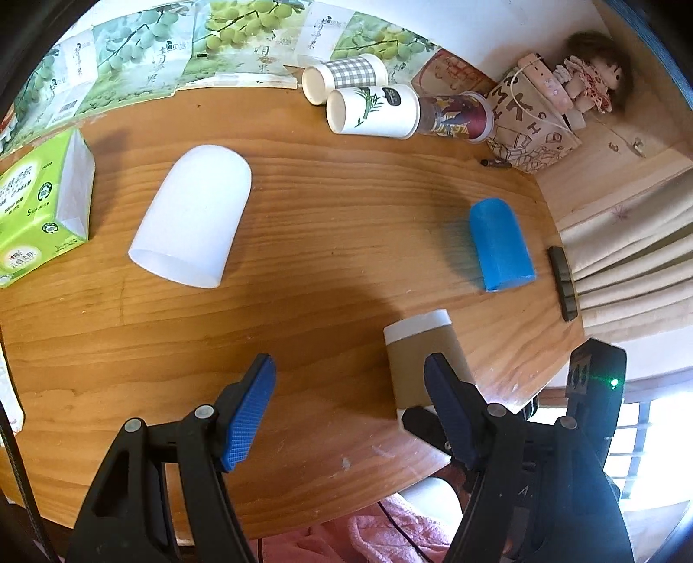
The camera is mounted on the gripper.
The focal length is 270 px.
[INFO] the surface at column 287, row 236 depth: 21.0 cm
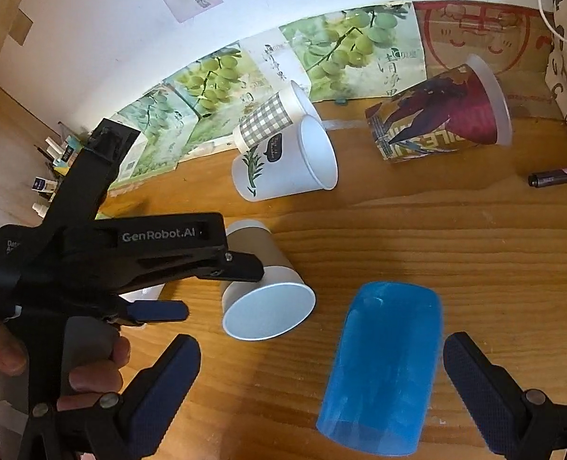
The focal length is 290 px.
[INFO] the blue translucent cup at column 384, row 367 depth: 13.9 cm
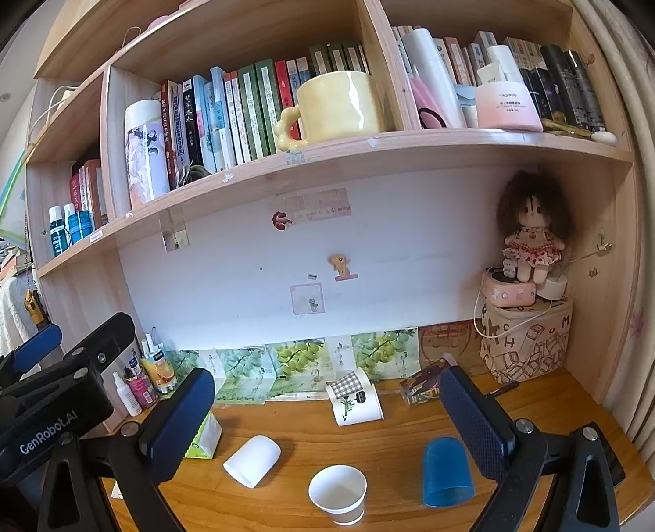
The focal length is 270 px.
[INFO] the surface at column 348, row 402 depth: 44.7 cm
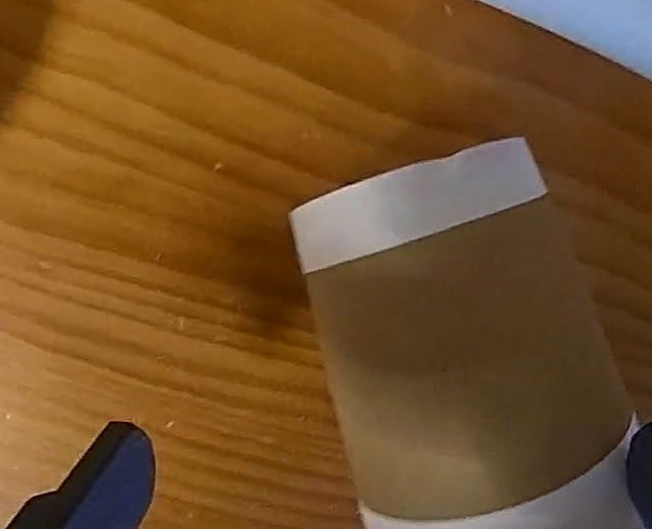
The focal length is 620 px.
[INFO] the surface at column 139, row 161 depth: 14.5 cm
